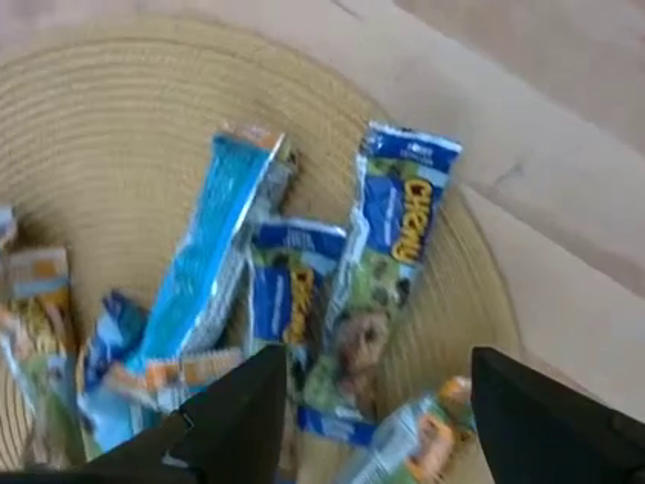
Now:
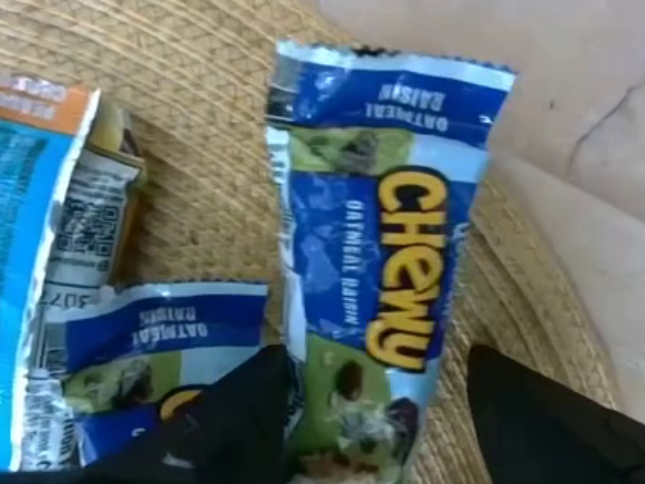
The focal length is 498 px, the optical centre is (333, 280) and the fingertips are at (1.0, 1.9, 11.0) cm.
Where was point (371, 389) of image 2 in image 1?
[390, 275]
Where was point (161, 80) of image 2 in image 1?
[309, 133]
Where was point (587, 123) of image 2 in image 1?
[499, 174]
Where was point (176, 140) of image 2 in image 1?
[312, 160]
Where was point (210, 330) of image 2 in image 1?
[316, 246]
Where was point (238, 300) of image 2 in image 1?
[331, 237]
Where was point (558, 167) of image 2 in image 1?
[486, 193]
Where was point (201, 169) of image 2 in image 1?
[319, 173]
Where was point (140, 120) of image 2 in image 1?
[298, 150]
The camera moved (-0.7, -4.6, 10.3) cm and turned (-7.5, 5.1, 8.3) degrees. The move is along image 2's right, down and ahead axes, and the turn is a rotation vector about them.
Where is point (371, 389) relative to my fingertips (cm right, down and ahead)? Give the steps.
Match in image 1: (390, 275)
Lens distortion: small
Without the rotation = (390, 275) rotated by (7.5, -5.1, -8.3) degrees = (340, 205)
Disparity in y = 205 - 389 = -184 px
Pixels from centre = 205 - 280 = -75 px
Depth = (focal length × move down - pixels from centre × move ahead) / disparity = (498 × (-4.6) - (-75) × 10.3) / (-184) = (-2290.8 - (-772.5)) / (-184) = -1518.3 / (-184) = 8.3 cm
Right of the camera = (x - centre x) × depth / focal length = (371 - 333) × 8.3 / 498 = 0.6 cm
Down from the camera = (y - centre y) × depth / focal length = (389 - 280) × 8.3 / 498 = 1.8 cm
Offset = (right, down, depth) - fingertips = (0.6, 1.8, 8.3) - (1.0, 1.9, 11.0) = (-0.4, -0.1, -2.7) cm
Would the fingertips close on that exact spot? maybe
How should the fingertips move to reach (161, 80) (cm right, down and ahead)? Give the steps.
Match in image 1: (309, 133)
Lens distortion: small
Without the rotation = (309, 133) rotated by (7.5, -5.1, -8.3) degrees = (235, 66)
Disparity in x = 235 - 161 = 74 px
Pixels from centre = 235 - 333 = -98 px
Depth = (focal length × move right - pixels from centre × move ahead) / disparity = (498 × (-0.7) - (-98) × 10.3) / 74 = (-348.6 - (-1009.4)) / 74 = 660.8 / 74 = 8.9 cm
Right of the camera = (x - centre x) × depth / focal length = (161 - 333) × 8.9 / 498 = -3.1 cm
Down from the camera = (y - centre y) × depth / focal length = (80 - 280) × 8.9 / 498 = -3.6 cm
Offset = (right, down, depth) - fingertips = (-3.1, -3.6, 8.9) - (1.0, 1.9, 11.0) = (-4.1, -5.5, -2.1) cm
Would the fingertips close on that exact spot? no
